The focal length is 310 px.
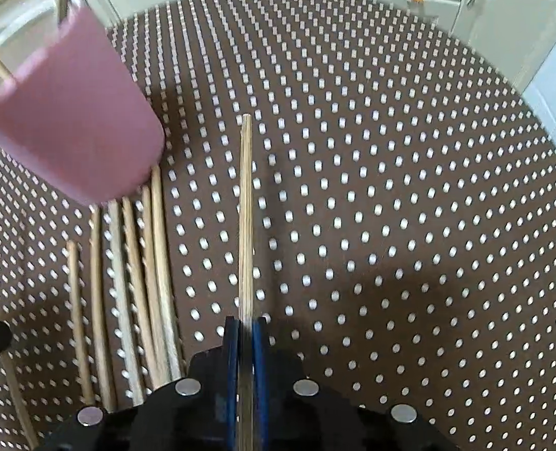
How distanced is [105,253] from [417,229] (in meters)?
0.179

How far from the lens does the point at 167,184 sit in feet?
0.585

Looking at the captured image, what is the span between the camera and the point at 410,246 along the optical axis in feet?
0.520

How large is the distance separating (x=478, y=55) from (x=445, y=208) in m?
0.166

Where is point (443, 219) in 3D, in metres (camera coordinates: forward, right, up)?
(0.160, 0.094, 0.005)

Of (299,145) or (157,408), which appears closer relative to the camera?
(157,408)

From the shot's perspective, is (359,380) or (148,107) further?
(148,107)

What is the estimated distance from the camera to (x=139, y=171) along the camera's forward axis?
17.3cm

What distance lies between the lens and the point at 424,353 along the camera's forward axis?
0.139 meters

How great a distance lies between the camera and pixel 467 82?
7.60 inches

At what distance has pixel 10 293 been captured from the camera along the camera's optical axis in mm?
163

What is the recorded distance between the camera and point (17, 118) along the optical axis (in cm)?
9.0

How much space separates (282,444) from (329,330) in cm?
8.7

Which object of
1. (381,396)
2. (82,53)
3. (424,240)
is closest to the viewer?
(82,53)

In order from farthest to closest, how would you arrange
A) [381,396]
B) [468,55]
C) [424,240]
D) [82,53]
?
[468,55], [424,240], [381,396], [82,53]

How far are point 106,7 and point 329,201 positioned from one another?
601 mm

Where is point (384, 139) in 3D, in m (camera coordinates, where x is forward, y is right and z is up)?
(0.179, 0.065, 0.052)

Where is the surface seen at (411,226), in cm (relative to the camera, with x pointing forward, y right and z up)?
(16.0, 7.3, 0.0)

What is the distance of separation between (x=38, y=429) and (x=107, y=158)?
0.186 metres

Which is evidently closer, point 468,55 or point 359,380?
point 359,380

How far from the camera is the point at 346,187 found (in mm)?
170

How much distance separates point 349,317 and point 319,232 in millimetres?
46

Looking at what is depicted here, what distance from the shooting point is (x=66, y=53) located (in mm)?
92
